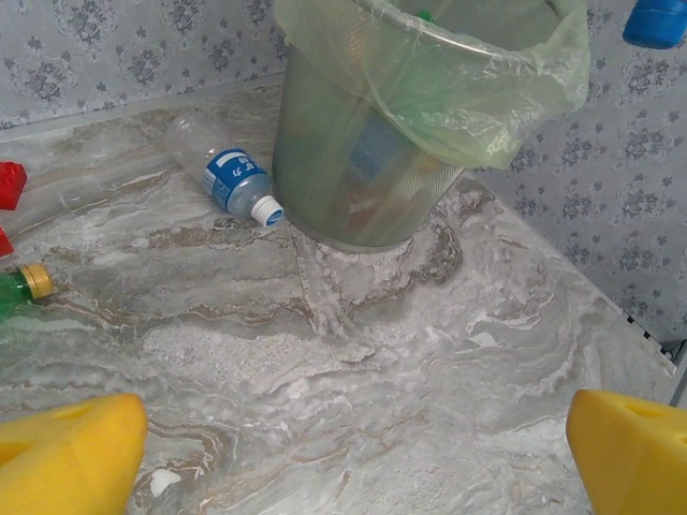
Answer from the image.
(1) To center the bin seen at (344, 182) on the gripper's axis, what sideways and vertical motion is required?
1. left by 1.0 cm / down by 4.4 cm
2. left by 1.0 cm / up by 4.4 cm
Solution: 1
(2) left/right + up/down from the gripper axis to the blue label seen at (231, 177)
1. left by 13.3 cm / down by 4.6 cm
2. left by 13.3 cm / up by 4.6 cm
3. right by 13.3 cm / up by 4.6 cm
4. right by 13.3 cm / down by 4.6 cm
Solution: 1
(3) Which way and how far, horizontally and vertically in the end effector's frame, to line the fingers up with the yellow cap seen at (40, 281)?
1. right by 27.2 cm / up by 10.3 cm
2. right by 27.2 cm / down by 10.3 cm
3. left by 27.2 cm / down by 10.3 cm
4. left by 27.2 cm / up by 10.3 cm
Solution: 3
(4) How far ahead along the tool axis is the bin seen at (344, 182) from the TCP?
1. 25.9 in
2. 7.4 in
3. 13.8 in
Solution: 3
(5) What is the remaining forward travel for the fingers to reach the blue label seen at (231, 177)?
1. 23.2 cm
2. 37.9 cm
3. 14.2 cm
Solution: 2
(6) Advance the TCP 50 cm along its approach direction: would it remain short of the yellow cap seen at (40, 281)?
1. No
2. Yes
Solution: 1
